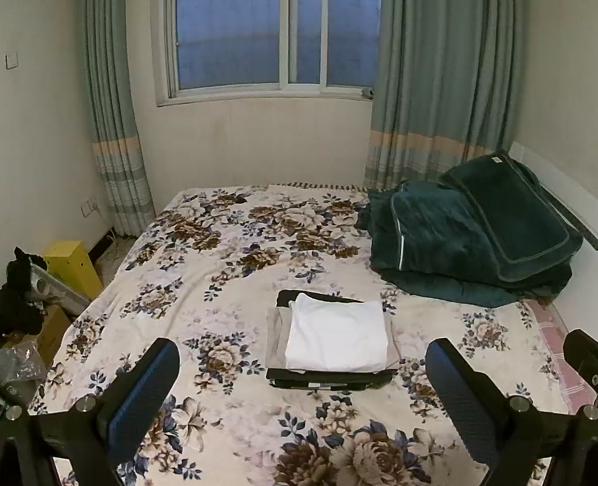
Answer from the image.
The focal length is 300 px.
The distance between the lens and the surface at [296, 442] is 572 millimeters.
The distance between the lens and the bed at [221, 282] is 1008 millimeters.
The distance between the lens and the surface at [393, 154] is 1586 millimeters.
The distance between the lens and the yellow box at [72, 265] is 1366 millimeters.
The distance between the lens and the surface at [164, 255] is 1134 millimeters.
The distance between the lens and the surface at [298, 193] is 1528 millimeters.
